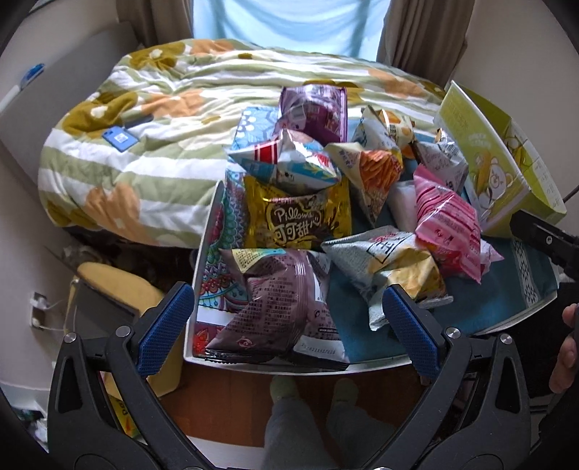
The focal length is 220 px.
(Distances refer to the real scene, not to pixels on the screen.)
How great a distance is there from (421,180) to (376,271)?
131 mm

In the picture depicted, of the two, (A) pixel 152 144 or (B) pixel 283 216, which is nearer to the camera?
(B) pixel 283 216

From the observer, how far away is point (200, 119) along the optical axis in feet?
2.029

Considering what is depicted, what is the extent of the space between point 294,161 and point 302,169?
0.037ft

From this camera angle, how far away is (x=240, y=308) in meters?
0.195

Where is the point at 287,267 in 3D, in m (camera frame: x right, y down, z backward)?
(-0.002, 0.035, -0.168)

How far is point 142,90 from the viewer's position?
0.608 meters

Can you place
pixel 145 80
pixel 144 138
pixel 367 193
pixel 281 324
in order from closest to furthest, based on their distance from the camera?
pixel 281 324 → pixel 367 193 → pixel 144 138 → pixel 145 80

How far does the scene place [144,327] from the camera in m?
0.068

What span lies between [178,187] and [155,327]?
1.656 ft

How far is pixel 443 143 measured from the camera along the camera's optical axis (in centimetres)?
25.2

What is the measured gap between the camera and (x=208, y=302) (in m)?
0.184

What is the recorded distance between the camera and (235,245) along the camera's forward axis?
227 mm

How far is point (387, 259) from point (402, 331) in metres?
0.094

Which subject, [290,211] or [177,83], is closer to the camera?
[290,211]

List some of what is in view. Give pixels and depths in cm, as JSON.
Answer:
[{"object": "yellow-topped seat", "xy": [119, 286], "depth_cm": 46.0}, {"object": "purple bag", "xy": [282, 304], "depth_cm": 14.7}]

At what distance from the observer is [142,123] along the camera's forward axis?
57.5 centimetres

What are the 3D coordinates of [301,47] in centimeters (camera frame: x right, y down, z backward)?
(7.4, -111.6, -110.3)
